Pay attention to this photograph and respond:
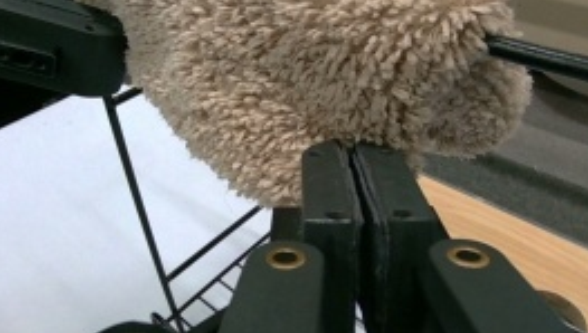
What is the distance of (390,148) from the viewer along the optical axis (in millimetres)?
102

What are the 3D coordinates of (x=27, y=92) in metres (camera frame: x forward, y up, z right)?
(1.589, 0.243, -0.869)

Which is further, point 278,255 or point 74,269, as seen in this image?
point 74,269

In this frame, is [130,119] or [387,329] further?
[130,119]

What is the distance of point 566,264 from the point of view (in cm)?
39.6

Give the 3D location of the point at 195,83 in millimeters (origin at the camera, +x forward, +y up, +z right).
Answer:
(122, 21, -25)

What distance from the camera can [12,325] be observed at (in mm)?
356

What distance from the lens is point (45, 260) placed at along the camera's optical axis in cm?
40.0

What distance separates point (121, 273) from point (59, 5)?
0.912 ft

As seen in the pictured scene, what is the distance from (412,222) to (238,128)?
0.05 metres

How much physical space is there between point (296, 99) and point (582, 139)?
64.01 inches

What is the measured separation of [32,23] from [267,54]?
7.7cm

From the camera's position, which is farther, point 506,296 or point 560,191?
point 560,191

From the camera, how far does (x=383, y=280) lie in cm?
7.7

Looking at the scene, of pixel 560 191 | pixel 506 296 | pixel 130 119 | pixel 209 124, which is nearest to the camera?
pixel 506 296

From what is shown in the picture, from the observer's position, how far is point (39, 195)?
462 millimetres

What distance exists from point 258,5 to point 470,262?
85mm

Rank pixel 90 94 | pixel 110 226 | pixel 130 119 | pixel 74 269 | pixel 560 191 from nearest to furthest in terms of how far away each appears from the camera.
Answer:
1. pixel 90 94
2. pixel 74 269
3. pixel 110 226
4. pixel 130 119
5. pixel 560 191

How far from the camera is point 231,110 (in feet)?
0.38

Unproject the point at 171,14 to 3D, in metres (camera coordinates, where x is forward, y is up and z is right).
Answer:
(0.135, 0.043, -0.034)

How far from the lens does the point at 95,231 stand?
423 millimetres

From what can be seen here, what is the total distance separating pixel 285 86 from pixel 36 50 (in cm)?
8.4

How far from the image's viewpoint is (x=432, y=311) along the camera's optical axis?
0.07m
